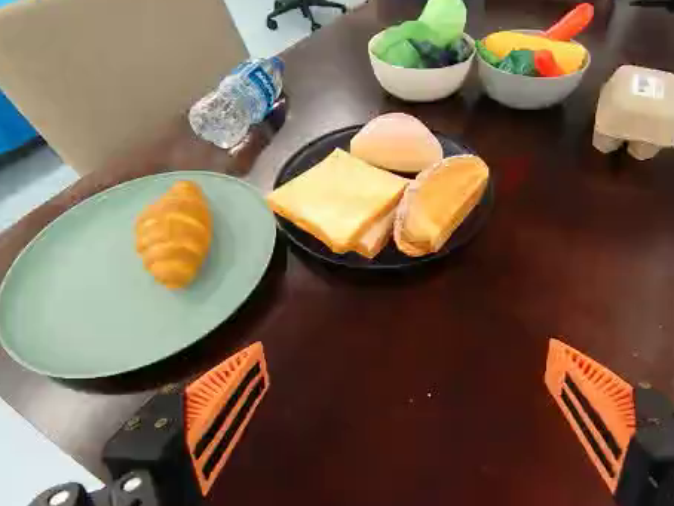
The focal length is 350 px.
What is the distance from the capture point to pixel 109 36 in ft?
2.591

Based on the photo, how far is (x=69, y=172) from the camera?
1840mm

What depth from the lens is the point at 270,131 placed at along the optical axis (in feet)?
1.822

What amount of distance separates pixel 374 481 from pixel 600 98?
1.752 feet

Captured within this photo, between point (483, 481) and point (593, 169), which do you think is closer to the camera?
point (483, 481)

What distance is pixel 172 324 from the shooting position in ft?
1.138

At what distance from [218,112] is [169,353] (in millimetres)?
328

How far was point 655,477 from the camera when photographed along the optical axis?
8.8 centimetres

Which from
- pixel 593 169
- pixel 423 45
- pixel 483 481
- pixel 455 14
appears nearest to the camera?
pixel 483 481

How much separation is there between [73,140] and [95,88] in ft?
0.362

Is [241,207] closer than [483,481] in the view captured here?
No

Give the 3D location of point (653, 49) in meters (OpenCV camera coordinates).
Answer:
(0.600, -0.393, 0.586)

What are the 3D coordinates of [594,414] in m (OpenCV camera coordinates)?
(0.097, 0.062, 0.117)

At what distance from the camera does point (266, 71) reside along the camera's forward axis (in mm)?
565

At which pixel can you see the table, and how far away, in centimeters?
(392,475), 24.0 centimeters

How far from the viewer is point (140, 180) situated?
481 mm

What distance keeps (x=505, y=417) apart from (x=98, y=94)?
3.016 feet

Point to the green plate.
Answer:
[66,297]

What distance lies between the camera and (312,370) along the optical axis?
30.1 centimetres
